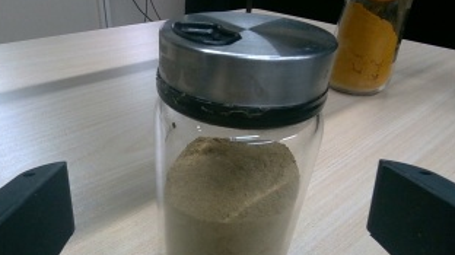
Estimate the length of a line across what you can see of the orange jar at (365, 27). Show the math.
Real size ≈ 7.6 cm
Endpoints: (339, 20), (401, 37)
Size in pixels = √((401 - 339)² + (37 - 20)²) = 64 px
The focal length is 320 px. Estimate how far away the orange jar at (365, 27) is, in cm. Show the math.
Depth = focal length · real size / size in pixels = 320 · 7.6 / 64 = 38.0 cm
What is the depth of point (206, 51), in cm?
10.8
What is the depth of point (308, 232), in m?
0.220
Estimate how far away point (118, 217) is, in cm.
22.7
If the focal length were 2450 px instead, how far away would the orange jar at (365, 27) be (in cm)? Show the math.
Depth = focal length · real size / size in pixels = 2450 · 7.6 / 64 = 290.9 cm
